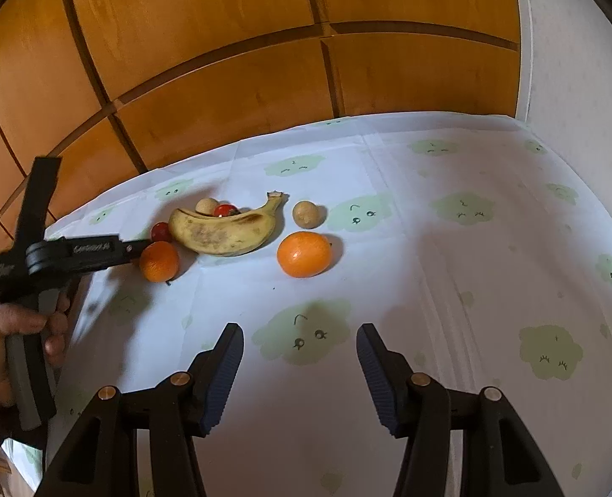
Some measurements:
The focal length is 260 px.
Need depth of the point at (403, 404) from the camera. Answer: The camera is separated from the point at (403, 404) by 6.1 centimetres.
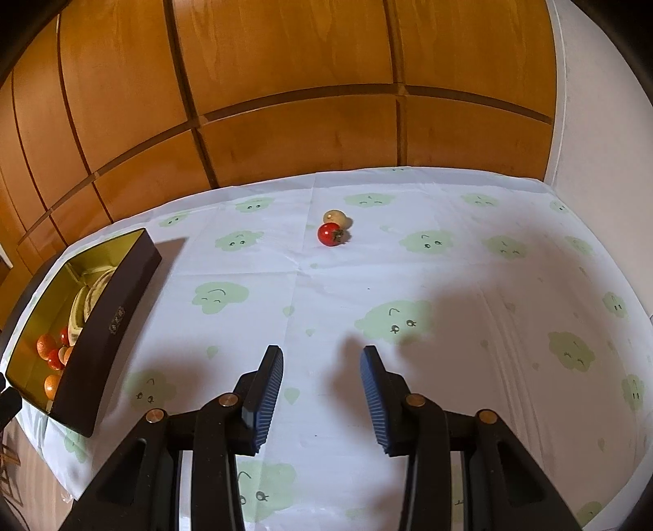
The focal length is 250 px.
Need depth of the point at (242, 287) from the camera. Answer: The camera is separated from the point at (242, 287) by 25.6 centimetres.
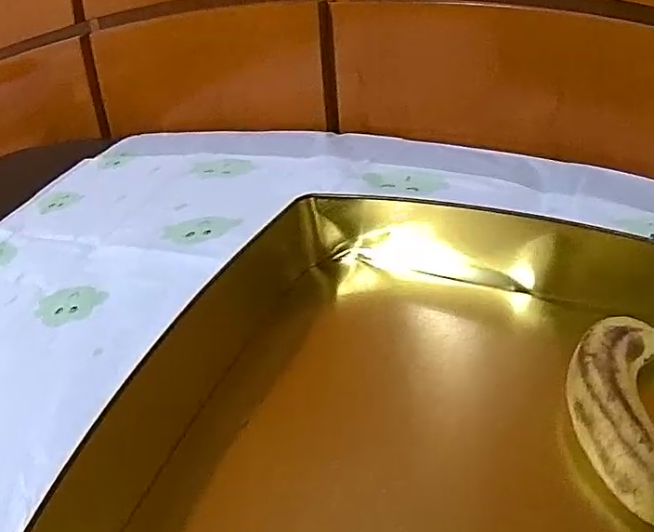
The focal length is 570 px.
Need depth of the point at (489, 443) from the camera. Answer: The camera is separated from the point at (489, 443) by 24.5 centimetres.
